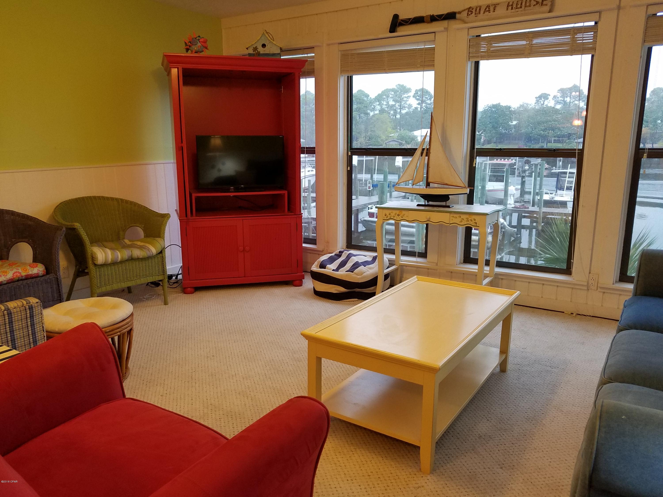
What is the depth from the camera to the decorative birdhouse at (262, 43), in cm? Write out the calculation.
Edges: (246, 47), (281, 47)
Physical size parallel to the image plane: about 27.9 cm
Size in pixels = 281 - 246 = 35 px
Focal length: about 500 px
Depth = focal length * physical size / size in pixels = 500 * 27.9 / 35 = 398.6 cm
